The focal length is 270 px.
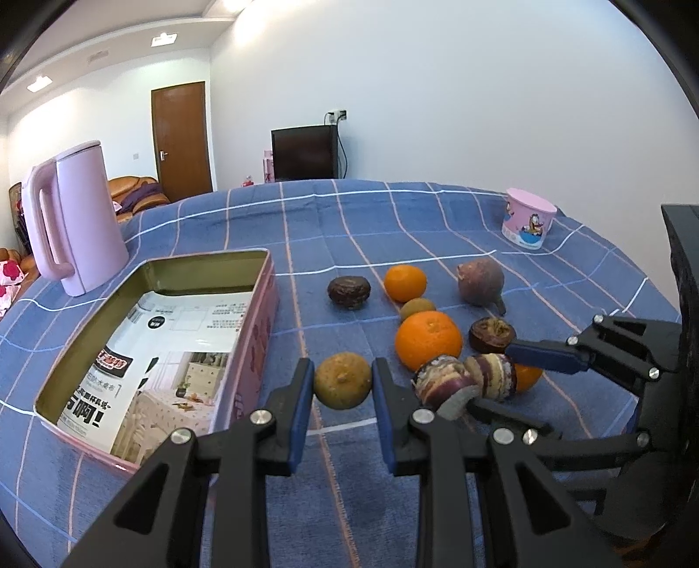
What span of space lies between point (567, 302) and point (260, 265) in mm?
355

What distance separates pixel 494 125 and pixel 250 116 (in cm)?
245.8

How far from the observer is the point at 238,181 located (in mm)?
3009

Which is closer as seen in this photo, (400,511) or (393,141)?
(400,511)

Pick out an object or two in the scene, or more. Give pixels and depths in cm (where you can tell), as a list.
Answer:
- open pink tin (262,332): 18.1 cm
- pink kettle (74,223)
- pink cartoon cup (529,219): 35.1 cm
- blue checked tablecloth (350,481): 11.4 cm
- round yellow-green fruit (343,379): 10.5 cm

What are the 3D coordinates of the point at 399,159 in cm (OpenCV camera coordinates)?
(31.8, -76.5, 130.4)

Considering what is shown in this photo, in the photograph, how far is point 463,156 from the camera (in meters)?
1.030

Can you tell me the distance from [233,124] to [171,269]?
3.387 metres

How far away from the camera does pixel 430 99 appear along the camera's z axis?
99.6cm

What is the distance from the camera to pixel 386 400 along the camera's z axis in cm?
8.7

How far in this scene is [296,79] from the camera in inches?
61.74

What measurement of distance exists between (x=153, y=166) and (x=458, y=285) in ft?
14.175

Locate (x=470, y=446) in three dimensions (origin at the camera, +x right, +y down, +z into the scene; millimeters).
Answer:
(39, 45, 66)

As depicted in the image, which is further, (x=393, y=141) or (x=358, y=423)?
(x=393, y=141)

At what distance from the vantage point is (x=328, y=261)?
30.8 centimetres

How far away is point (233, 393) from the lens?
0.384 ft

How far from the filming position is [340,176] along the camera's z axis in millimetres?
1660

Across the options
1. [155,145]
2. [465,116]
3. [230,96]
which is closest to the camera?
[465,116]
